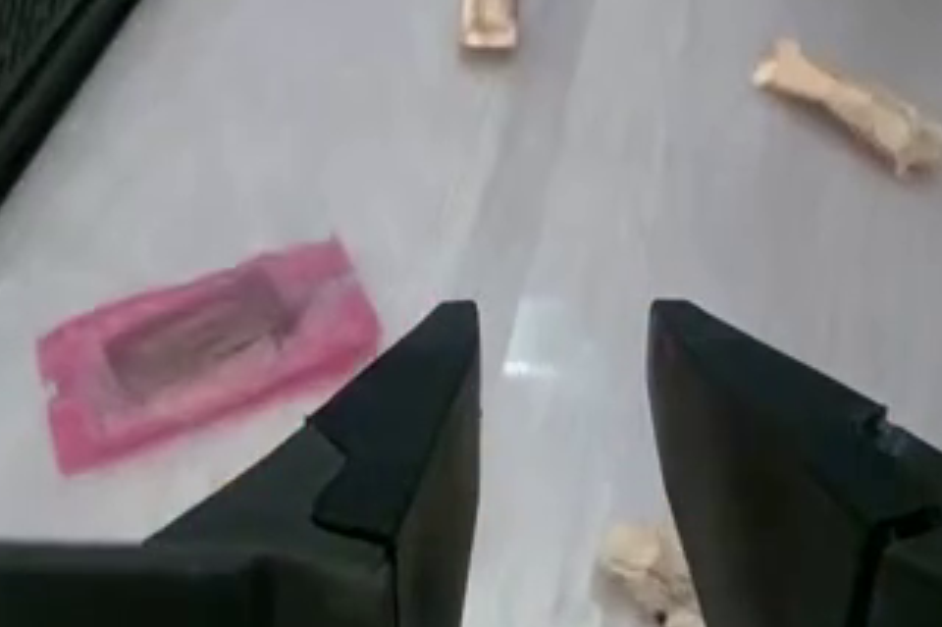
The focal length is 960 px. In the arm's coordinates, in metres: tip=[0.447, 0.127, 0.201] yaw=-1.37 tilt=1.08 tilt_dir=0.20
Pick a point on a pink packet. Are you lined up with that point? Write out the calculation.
Pink packet: at (198, 348)
Going straight down, the gripper lands: below the picture
Offset right in the picture ≈ -0.106 m
Offset up in the picture ≈ 0.121 m
Picture right, in the arm's axes = (cos(yaw), sin(yaw)) = (cos(-1.37), sin(-1.37)) = (0.199, -0.980)
Picture up, in the arm's axes = (-sin(yaw), cos(yaw)) = (0.980, 0.199)
Move = offset right · picture right + offset up · picture up = -0.106 · (0.199, -0.980) + 0.121 · (0.980, 0.199) = (0.097, 0.128) m
New position = tip + move = (0.447, 0.127) + (0.097, 0.128) = (0.544, 0.255) m
Distance to move = √(0.097² + 0.128²) = 0.161 m
Lined up (within 0.02 m)? 0.161 ≥ 0.02, so no
